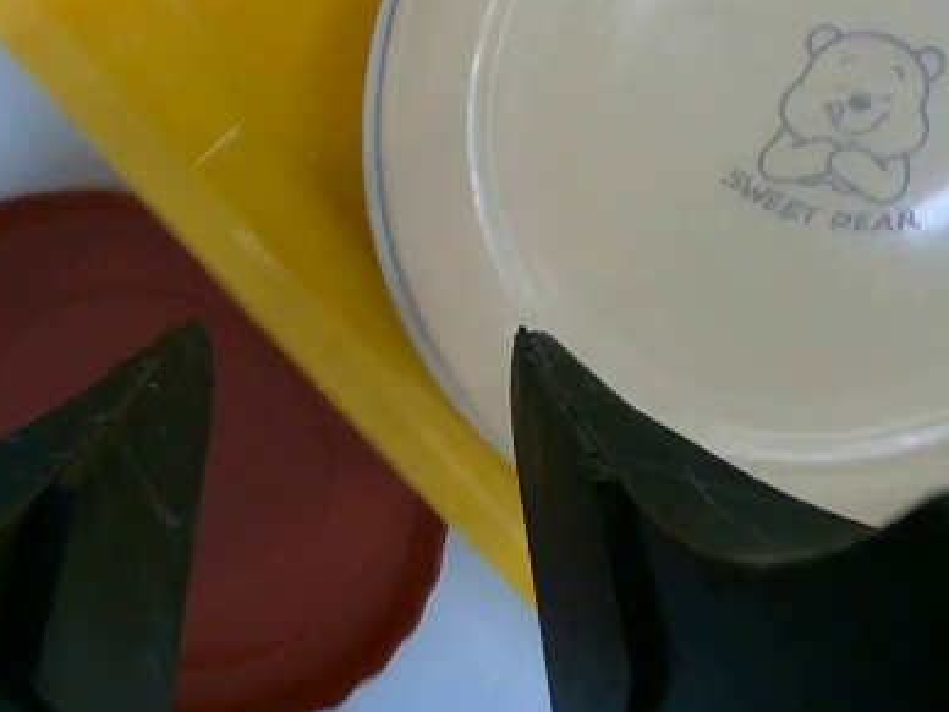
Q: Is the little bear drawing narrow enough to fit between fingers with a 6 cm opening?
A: Yes
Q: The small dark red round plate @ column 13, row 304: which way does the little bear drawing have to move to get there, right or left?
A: left
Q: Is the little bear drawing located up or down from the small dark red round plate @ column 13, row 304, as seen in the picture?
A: up
